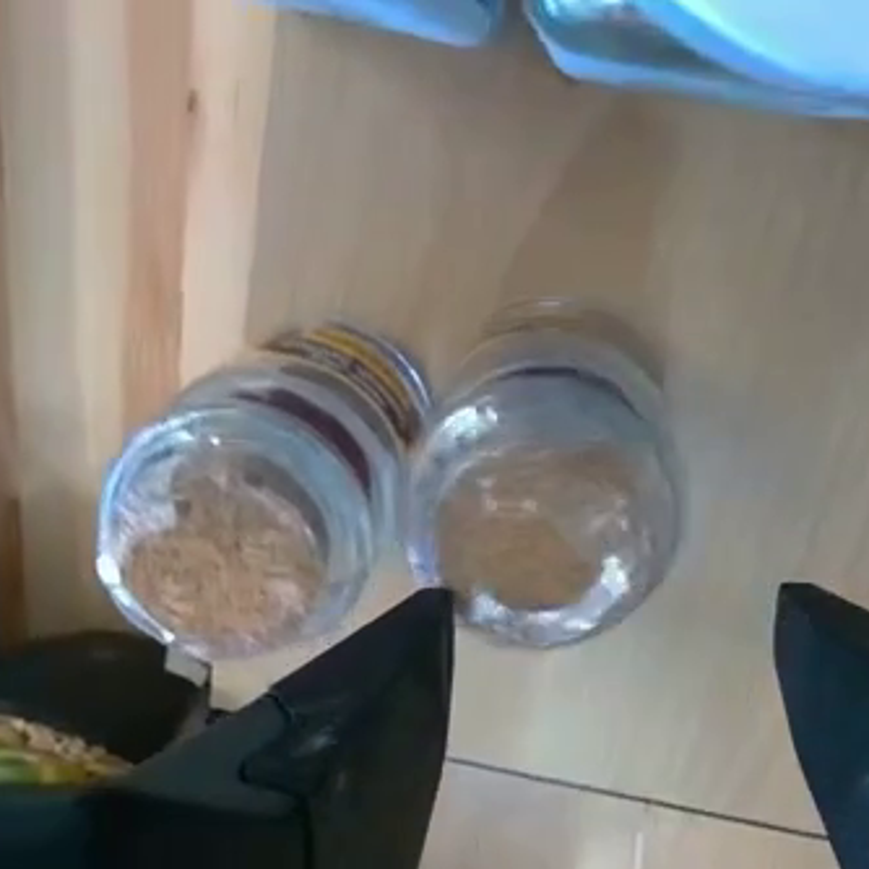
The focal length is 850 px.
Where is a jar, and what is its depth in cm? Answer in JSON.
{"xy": [253, 485], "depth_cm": 10.8}
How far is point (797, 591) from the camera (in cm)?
10.6
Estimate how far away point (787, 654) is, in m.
0.103
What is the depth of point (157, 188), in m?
0.192
